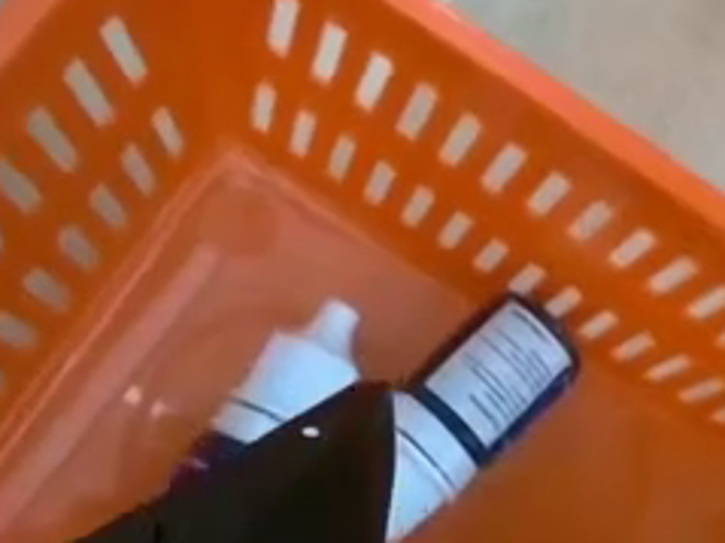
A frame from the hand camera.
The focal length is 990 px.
| the spot at pixel (453,65)/the orange basket at pixel (605,298) closer to camera | the spot at pixel (453,65) |
| the spot at pixel (611,92) distance to camera | 7.2 inches |
| the spot at pixel (453,128) z-depth | 5.3 inches |
| est. distance the spot at pixel (453,65) to the spot at pixel (611,92) | 2.8 inches |
